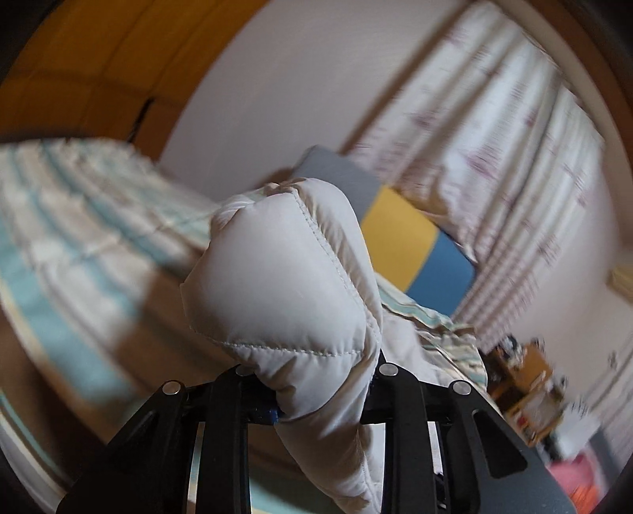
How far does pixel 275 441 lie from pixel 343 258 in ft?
0.770

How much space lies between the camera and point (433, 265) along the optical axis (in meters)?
1.172

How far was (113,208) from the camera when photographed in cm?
31.6

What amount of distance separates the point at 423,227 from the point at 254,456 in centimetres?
121.5

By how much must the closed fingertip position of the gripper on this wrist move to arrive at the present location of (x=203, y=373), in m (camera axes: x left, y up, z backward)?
(0.125, -0.085, -0.098)

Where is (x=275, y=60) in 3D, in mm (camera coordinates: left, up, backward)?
(256, 1236, -1084)

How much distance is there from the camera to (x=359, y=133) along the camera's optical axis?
3.994 feet

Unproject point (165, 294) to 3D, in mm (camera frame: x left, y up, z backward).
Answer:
(201, -40, -276)

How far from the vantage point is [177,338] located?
0.788 feet

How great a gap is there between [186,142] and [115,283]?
4.866 feet

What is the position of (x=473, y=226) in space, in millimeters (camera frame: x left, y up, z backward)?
(-913, 220, -1215)

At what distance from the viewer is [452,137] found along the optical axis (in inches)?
40.15

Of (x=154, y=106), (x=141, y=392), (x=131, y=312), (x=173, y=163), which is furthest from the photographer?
(x=173, y=163)

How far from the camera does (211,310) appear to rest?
0.065m

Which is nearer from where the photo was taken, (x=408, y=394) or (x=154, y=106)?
(x=408, y=394)

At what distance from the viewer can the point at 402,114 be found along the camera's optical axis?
1.071m

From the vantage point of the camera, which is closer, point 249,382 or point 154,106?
point 249,382

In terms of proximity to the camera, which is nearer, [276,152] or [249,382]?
[249,382]

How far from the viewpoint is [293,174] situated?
1045 millimetres

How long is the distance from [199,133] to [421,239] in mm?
1470

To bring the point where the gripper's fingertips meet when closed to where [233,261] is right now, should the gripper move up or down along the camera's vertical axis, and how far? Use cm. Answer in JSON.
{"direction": "up", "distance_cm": 3.6}

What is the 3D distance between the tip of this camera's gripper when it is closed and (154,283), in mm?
264

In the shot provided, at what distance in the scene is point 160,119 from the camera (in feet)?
3.470

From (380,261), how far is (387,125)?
72.3cm

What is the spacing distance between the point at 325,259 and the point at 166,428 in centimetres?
7.0

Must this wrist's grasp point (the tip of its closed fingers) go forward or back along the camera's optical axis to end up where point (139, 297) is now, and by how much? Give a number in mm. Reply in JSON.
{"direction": "forward", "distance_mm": 112}

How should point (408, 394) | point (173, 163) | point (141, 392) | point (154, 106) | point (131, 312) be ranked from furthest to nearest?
point (173, 163), point (154, 106), point (131, 312), point (141, 392), point (408, 394)
